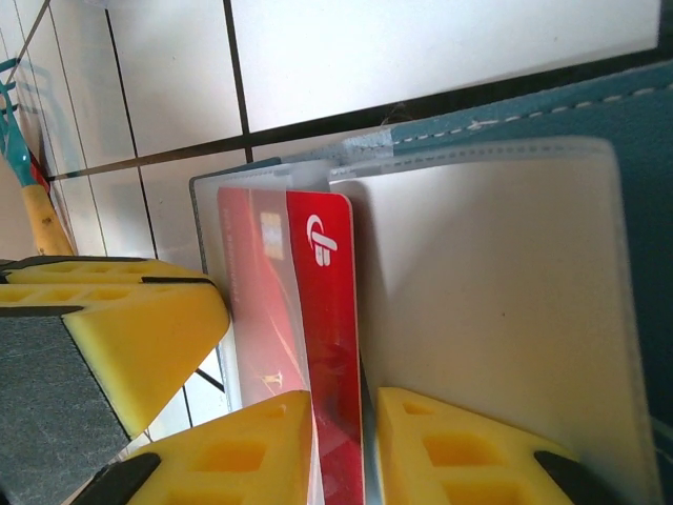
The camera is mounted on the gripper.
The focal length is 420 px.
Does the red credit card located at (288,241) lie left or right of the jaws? Left!
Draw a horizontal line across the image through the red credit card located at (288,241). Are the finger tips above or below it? In the image, the finger tips are below the red credit card located at (288,241).
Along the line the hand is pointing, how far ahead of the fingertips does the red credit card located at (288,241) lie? 20 millimetres more.
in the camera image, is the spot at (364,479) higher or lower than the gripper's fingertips In the camera image, the spot at (364,479) appears lower than the gripper's fingertips.
